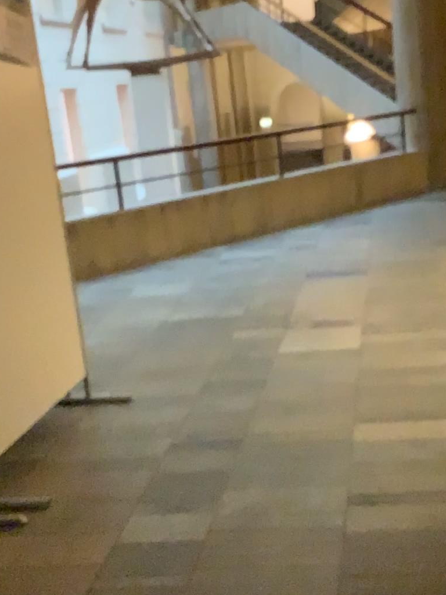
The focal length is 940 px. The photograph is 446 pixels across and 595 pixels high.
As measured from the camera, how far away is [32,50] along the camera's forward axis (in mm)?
4317

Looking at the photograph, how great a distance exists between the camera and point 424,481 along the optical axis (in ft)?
10.8

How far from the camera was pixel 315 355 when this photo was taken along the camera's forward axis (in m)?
4.89

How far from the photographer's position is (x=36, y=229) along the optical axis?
4163 mm

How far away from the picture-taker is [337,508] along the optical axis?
10.4 feet

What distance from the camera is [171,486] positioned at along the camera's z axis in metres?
3.52

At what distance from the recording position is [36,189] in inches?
165

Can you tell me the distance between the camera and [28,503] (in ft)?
11.4
